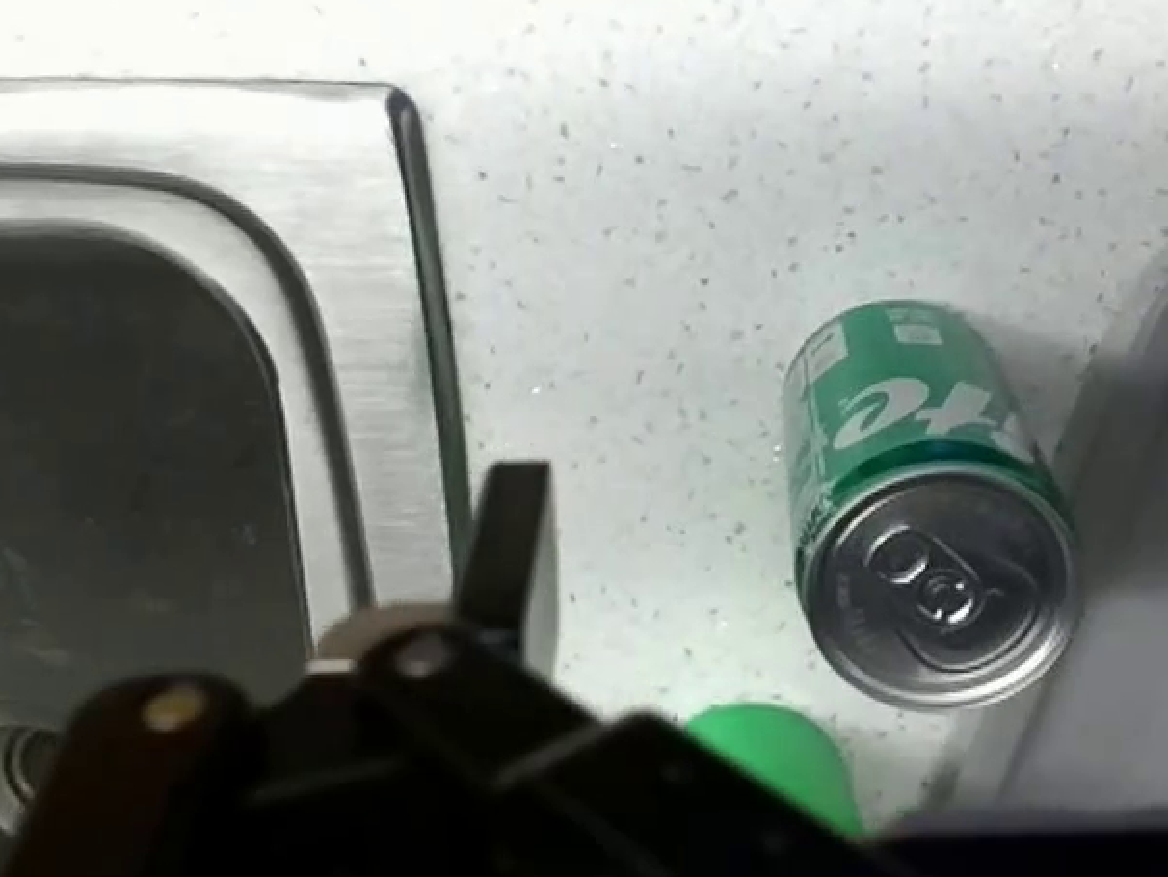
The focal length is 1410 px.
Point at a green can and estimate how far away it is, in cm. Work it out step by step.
Pixel: (935, 546)
Endpoints: (790, 516), (1057, 492)
Size in the image = √((1057 - 790)² + (516 - 492)²) = 268 px
Physical size ≈ 5.2 cm
Depth = focal length × physical size / size in the image = 1410 × 5.2 / 268 = 27.4 cm
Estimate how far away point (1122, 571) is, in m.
0.38
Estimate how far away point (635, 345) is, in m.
0.37
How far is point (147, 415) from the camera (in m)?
0.52
